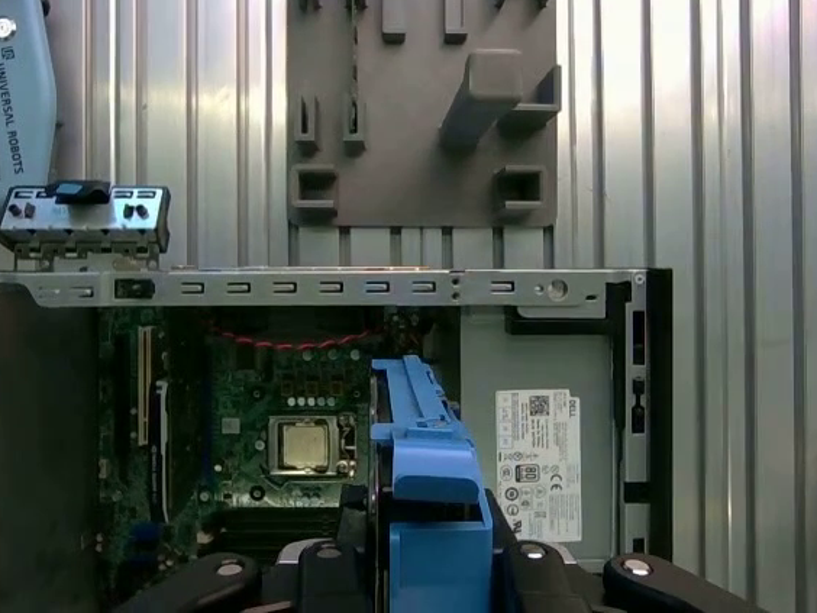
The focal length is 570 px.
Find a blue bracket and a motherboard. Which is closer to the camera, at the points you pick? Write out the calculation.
Blue bracket: at (439, 558), depth ~ 11.0 cm
Motherboard: at (233, 438), depth ~ 42.5 cm
Compare the depths: 11.0 < 42.5
Closer: blue bracket
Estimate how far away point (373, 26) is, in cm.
43.6
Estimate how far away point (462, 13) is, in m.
0.43
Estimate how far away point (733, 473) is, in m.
0.45
